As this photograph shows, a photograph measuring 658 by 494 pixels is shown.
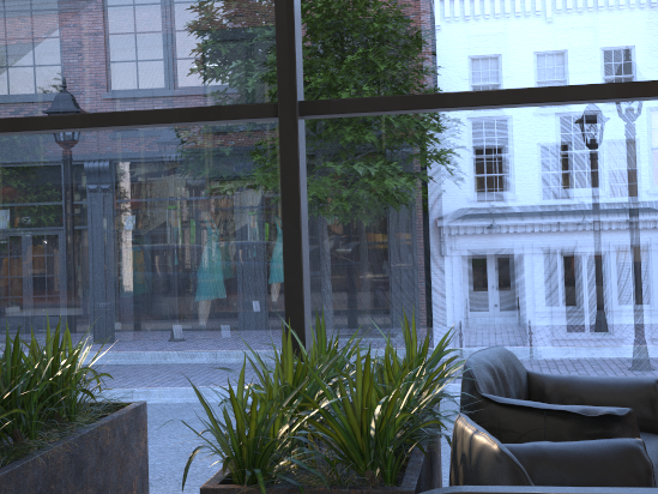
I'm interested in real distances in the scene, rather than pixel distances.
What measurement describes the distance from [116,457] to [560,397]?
6.79 ft

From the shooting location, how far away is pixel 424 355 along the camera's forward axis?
504 centimetres

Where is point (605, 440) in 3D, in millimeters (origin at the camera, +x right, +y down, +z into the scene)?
(990, 691, 3903)

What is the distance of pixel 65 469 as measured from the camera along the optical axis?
14.3 ft

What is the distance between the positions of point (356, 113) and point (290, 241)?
2.36ft

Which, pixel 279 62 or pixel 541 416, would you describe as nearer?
pixel 541 416

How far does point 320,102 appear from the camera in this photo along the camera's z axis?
5317mm

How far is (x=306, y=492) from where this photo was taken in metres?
3.45

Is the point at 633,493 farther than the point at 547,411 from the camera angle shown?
No

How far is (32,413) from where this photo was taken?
14.1 ft

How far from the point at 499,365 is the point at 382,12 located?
16237 millimetres

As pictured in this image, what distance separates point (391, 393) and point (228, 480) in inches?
25.2

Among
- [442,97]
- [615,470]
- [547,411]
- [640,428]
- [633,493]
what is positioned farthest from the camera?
[442,97]

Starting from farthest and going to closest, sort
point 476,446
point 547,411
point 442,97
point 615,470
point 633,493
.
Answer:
1. point 442,97
2. point 547,411
3. point 615,470
4. point 476,446
5. point 633,493

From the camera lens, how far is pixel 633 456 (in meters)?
3.84

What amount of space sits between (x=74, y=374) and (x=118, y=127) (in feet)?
4.56

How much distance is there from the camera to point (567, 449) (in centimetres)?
383

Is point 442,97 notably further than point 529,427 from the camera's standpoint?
Yes

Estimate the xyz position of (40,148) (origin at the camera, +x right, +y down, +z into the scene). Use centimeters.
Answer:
(-598, -204, 2166)

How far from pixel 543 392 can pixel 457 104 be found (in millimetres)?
1431

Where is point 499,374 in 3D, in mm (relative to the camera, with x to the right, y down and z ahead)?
(745, 558, 4746)

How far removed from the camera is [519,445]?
12.5 ft

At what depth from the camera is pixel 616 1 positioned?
21685 millimetres
